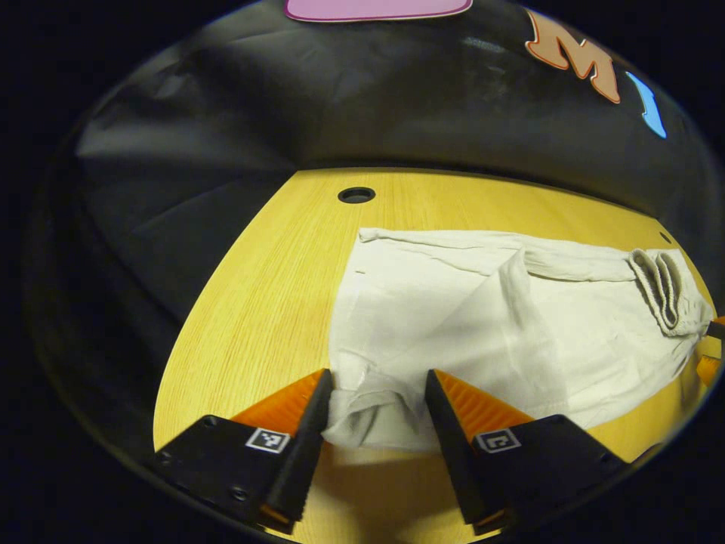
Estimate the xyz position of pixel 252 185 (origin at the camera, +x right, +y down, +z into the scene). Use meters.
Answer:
(-0.204, -0.179, 0.386)

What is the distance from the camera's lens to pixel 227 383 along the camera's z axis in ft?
0.44

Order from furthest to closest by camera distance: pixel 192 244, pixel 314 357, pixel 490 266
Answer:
pixel 192 244 → pixel 490 266 → pixel 314 357

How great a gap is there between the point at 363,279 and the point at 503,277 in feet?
0.40

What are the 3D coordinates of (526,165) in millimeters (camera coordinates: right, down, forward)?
(302, -233, 335)

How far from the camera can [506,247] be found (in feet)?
0.72

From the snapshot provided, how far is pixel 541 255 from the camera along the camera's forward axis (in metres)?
0.20

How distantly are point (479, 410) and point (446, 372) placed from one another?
0.162 feet

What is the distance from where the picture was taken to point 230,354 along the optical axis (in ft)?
0.49

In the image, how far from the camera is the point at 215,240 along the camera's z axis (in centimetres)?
40.5

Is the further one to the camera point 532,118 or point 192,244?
point 192,244

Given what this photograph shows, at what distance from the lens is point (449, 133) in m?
0.31

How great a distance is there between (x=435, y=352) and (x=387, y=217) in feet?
0.62

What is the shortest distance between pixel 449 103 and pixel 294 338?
15.69 inches

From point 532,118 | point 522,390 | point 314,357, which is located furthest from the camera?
point 532,118

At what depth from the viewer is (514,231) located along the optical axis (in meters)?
0.25

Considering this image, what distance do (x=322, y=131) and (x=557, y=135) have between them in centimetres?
42.0

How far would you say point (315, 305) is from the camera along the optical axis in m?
0.18

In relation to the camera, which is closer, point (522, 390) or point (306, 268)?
point (522, 390)

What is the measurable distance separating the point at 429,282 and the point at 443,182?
25.3cm

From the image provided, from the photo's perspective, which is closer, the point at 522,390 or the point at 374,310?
the point at 522,390

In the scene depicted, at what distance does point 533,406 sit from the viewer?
0.10 metres

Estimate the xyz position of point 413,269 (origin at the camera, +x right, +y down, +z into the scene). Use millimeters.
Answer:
(44, -3, 206)
